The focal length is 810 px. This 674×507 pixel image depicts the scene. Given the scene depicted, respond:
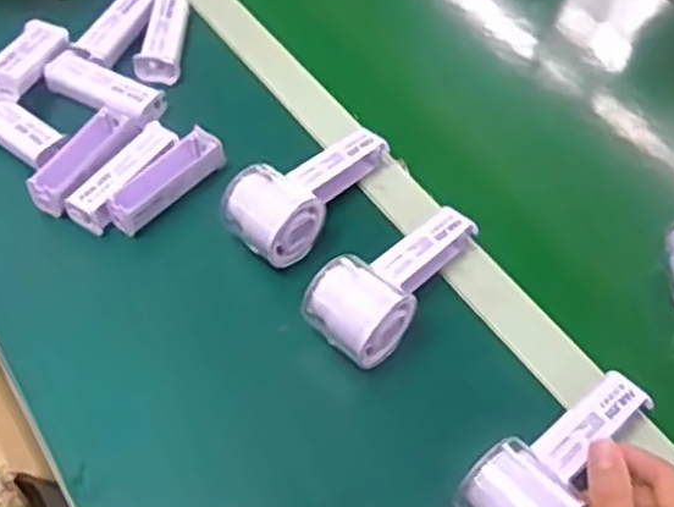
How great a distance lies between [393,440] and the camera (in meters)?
0.54

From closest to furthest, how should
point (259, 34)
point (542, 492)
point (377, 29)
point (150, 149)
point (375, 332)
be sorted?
point (542, 492)
point (375, 332)
point (150, 149)
point (259, 34)
point (377, 29)

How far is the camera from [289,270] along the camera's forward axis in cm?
61.1

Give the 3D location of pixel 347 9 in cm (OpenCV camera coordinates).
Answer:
(1.5, -34.7, 114.6)

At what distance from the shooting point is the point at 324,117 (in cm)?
78.2

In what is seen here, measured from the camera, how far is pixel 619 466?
450mm

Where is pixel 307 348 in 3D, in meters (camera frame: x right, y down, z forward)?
(-0.021, 0.067, 0.573)

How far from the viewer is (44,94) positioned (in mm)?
723

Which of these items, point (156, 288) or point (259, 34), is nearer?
point (156, 288)

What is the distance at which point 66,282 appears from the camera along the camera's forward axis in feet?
2.10

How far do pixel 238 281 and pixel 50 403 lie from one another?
166mm

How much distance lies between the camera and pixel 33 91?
712 millimetres

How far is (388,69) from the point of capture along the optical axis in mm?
1156

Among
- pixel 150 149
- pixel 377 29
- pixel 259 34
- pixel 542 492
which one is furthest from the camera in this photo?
pixel 377 29

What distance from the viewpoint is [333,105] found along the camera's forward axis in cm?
77.9

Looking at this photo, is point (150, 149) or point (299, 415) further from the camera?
point (150, 149)

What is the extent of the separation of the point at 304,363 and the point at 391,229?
0.15 metres

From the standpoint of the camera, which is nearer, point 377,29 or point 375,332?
point 375,332

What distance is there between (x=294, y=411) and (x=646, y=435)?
0.772 feet

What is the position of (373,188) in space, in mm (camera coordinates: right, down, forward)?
(30, -53, 667)

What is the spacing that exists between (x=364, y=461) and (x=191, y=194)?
26.3 cm

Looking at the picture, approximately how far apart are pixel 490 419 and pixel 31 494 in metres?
0.29

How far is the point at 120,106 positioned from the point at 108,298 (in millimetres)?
164
